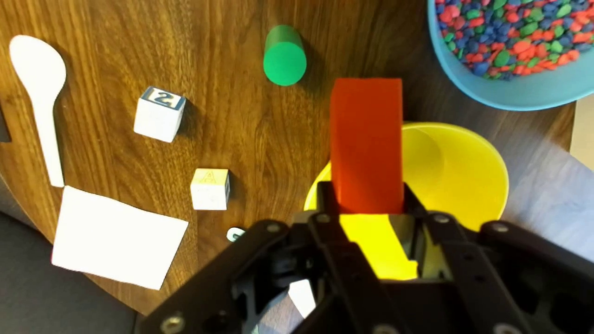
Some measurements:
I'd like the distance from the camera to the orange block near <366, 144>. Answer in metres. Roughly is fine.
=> I'd say 0.15 m.
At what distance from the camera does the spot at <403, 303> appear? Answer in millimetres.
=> 88 mm from the camera.
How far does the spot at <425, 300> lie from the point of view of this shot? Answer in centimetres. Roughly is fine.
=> It's roughly 9 cm from the lens.
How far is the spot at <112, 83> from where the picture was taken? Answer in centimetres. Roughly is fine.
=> Roughly 28 cm from the viewpoint.
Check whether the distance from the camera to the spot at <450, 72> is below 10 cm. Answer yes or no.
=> No.
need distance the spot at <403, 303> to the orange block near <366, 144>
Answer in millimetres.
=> Best guess: 77 mm.
